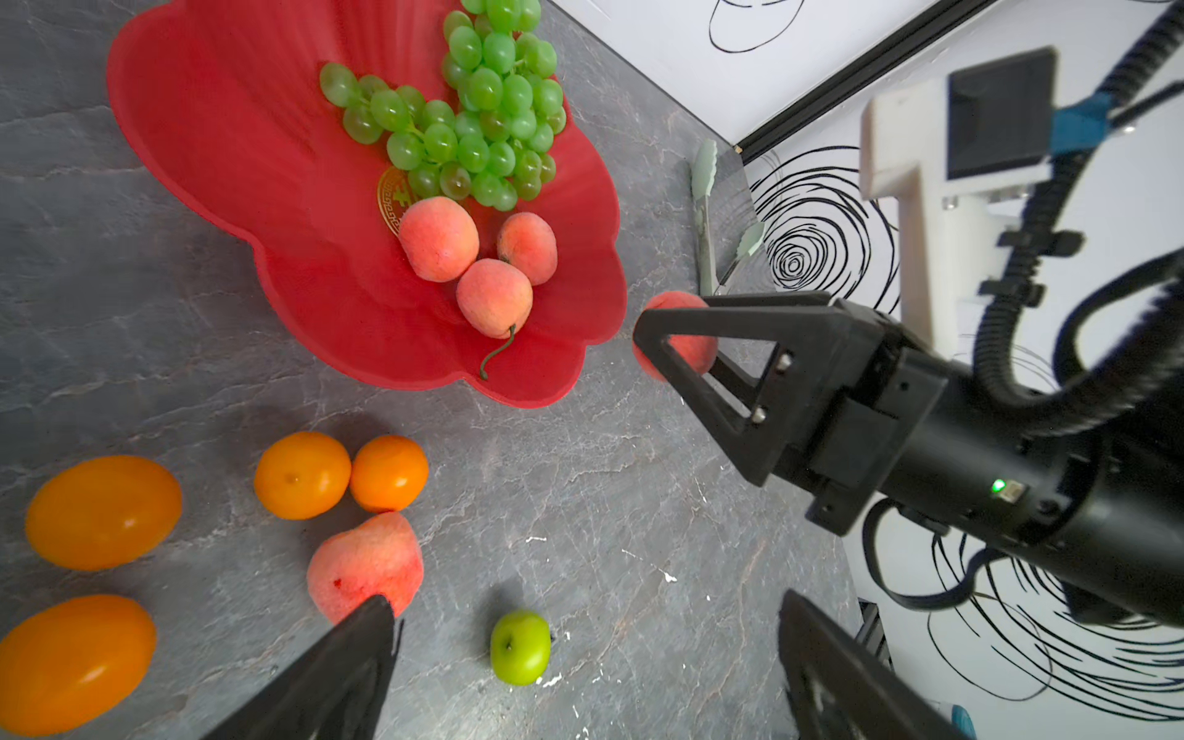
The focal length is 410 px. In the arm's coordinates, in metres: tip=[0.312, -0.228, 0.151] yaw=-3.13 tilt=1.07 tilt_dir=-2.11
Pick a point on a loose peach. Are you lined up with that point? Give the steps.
Loose peach: at (365, 567)
Where the gripper would land if it went straight down: (405, 584)
Error right in the image ≈ -0.016 m
Error up in the image ≈ 0.006 m
Image right, in the arm's axes = (cos(yaw), sin(yaw)) = (cos(-3.13), sin(-3.13)) = (-1.000, -0.012)
Image up, in the arm's axes = (-sin(yaw), cos(yaw)) = (0.012, -1.000)
Move = error right · image right + error up · image up = -0.016 · (-1.000, -0.012) + 0.006 · (0.012, -1.000) = (0.016, -0.006) m
Target = tip + move = (0.312, -0.228) + (0.016, -0.006) = (0.328, -0.234) m
Distance to move = √(0.016² + (-0.006)²) = 0.017 m
Lined up (within 0.02 m)? 0.017 < 0.02, so yes
